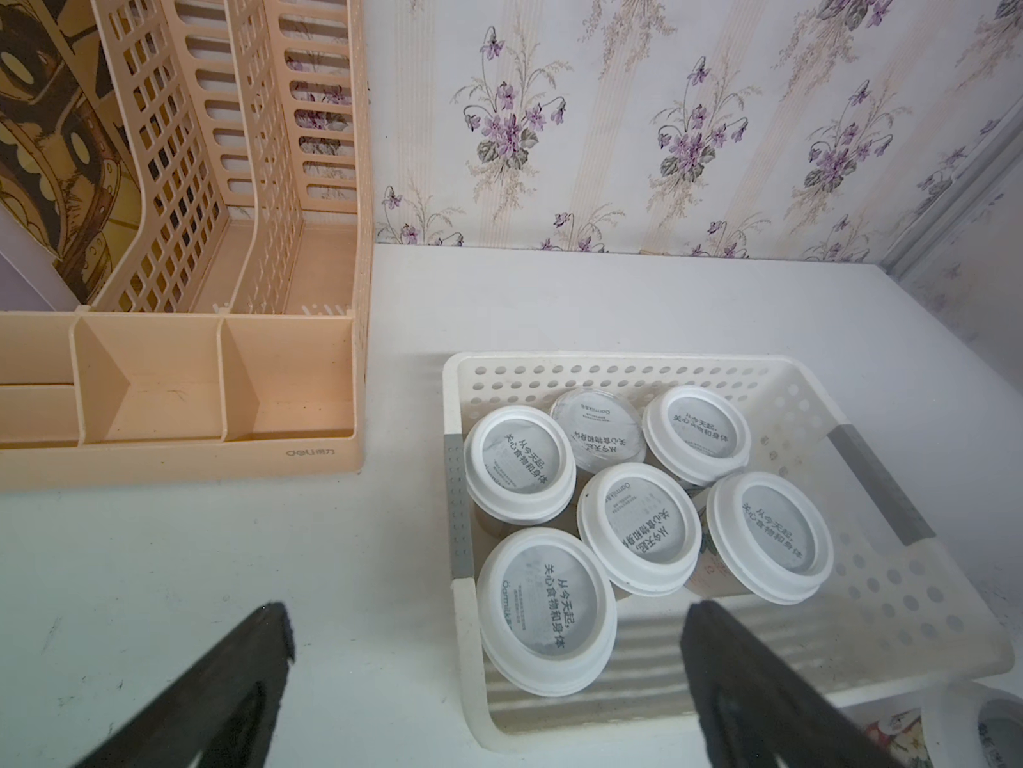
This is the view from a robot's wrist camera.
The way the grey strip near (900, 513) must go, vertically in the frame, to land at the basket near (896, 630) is down.
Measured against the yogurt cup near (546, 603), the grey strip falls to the right in the image.
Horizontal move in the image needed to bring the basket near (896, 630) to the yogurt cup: left.
